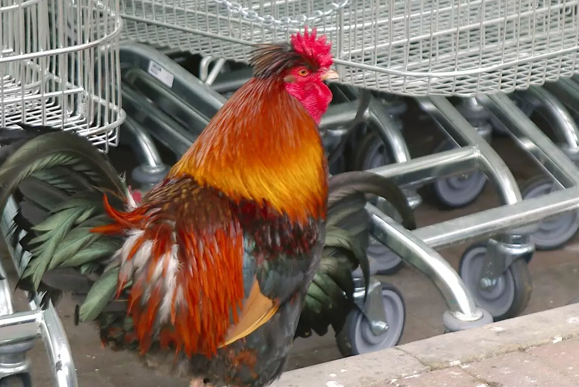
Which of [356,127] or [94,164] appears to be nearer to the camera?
[94,164]

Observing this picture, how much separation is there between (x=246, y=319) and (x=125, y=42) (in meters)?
2.59

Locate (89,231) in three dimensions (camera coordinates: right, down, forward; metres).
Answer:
(-0.40, 0.08, 4.25)

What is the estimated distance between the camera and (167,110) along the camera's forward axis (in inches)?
258

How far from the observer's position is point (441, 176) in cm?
629

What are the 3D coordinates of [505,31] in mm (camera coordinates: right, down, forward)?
(553, -413, 5441)

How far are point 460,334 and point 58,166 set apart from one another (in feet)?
4.43

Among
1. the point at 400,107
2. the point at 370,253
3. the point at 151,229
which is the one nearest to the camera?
the point at 151,229

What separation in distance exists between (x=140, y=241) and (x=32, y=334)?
2.40 feet

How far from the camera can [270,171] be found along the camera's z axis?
13.7 ft

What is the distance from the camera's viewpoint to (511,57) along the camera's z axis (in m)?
5.65

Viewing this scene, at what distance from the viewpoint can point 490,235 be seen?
579 centimetres

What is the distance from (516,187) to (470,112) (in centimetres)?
107

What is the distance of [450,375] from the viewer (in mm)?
4924

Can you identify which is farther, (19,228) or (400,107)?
(400,107)

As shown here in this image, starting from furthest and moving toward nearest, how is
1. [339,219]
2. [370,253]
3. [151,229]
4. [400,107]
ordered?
[400,107], [370,253], [339,219], [151,229]

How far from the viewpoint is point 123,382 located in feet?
18.8

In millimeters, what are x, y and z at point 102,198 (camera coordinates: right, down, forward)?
(-381, 9, 4339)

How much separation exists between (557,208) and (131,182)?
2.18 m

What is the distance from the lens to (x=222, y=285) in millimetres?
4199

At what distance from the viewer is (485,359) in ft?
16.6

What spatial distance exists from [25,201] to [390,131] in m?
2.51

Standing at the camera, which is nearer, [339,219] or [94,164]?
[94,164]
